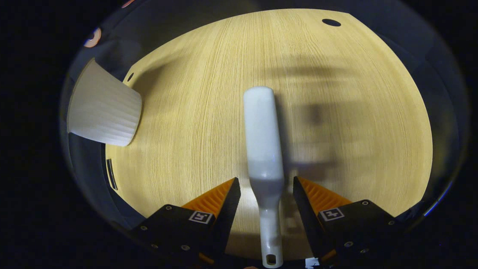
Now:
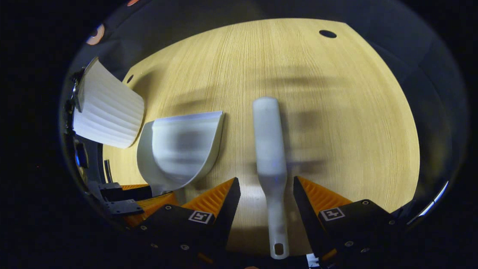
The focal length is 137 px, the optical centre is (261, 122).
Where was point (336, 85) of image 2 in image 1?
[344, 74]
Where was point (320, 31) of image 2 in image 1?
[323, 20]
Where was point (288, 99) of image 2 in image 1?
[290, 89]
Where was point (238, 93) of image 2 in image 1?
[235, 84]
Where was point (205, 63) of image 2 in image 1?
[202, 56]
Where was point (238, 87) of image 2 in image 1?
[235, 78]
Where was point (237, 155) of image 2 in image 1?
[235, 153]
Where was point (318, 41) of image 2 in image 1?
[321, 29]
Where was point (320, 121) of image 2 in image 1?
[327, 114]
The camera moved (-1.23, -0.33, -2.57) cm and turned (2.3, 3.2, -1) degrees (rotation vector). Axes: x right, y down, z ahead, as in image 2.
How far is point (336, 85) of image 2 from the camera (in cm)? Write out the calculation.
In image 1: (344, 74)
Lens distortion: too large to triangulate
Estimated depth ~ 22.7 cm
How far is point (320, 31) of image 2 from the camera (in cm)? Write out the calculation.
In image 1: (323, 20)
Lens distortion: too large to triangulate
Estimated depth ~ 30.1 cm
